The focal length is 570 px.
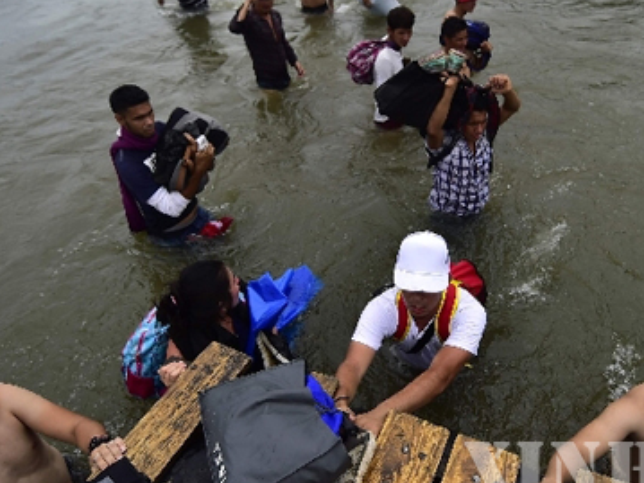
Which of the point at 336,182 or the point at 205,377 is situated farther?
the point at 336,182

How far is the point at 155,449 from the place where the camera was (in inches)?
101

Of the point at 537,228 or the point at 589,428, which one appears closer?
the point at 589,428

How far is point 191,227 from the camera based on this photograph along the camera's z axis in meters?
5.18

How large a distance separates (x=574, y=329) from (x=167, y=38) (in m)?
9.07

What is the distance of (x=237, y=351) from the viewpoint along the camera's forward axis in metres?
3.03

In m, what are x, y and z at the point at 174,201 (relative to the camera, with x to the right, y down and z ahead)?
(-1.11, -0.31, 4.45)

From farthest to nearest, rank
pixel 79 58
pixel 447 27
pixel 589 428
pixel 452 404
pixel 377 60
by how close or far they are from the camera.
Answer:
pixel 79 58 > pixel 377 60 > pixel 447 27 > pixel 452 404 > pixel 589 428

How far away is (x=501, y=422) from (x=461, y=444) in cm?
145

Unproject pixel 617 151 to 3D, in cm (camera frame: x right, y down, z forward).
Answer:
(324, -99, 596)

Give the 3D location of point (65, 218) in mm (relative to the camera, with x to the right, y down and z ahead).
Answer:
(-2660, -261, 6172)

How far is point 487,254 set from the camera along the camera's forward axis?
4887mm

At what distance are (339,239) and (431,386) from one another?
2.48 m

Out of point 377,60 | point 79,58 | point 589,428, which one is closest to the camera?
point 589,428

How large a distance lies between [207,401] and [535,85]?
6.84 m

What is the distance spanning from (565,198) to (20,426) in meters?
4.75

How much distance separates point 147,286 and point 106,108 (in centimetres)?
422

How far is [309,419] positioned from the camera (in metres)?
2.00

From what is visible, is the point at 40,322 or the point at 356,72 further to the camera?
the point at 356,72

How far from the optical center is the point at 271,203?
5964 mm

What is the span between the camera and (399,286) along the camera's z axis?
9.55ft

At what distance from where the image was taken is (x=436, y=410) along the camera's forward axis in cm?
375

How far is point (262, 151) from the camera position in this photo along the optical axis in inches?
270
